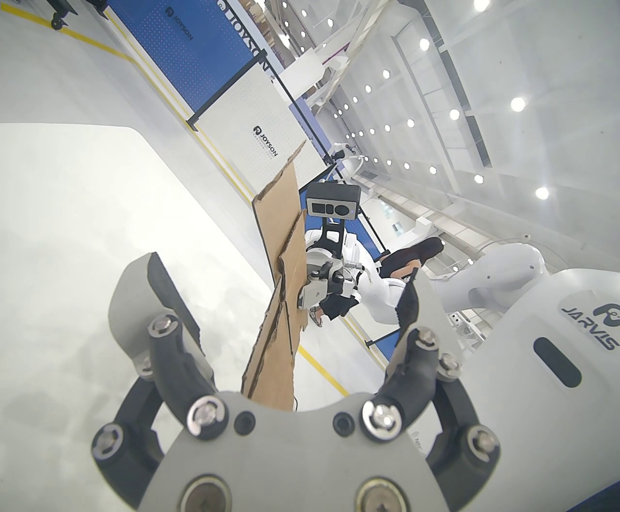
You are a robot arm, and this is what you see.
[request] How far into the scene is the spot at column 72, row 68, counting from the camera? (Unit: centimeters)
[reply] From the viewpoint of this photo, the spot at column 72, row 68 is 136.1 cm away.
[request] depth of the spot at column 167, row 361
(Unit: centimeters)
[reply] From the lens, the spot at column 167, row 361 is about 6.4 cm away.
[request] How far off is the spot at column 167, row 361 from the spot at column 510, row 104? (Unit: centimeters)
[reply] A string stretched from the spot at column 510, row 104 to the spot at column 167, row 361 would measure 569.9 cm.
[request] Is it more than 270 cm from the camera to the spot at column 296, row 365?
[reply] no
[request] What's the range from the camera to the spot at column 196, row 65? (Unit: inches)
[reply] The camera is separated from the spot at column 196, row 65 by 93.9 in.
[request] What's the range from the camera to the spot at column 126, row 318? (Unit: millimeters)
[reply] From the viewpoint of this photo, the spot at column 126, row 318 is 76 mm away.
